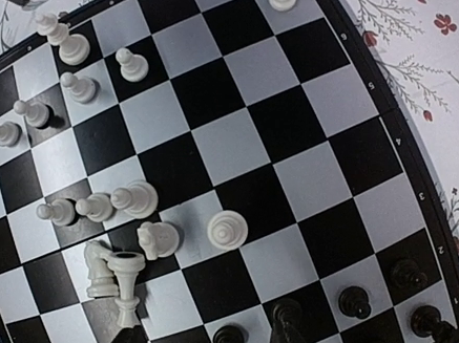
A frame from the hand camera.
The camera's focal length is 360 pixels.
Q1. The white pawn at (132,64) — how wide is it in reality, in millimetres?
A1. Something like 14 millimetres.

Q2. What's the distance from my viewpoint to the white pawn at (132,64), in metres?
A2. Looks like 0.184 metres.

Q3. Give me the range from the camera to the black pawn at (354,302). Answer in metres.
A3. I'd estimate 0.156 metres.

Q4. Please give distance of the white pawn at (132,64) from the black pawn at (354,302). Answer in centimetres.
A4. They're about 16.7 centimetres apart.

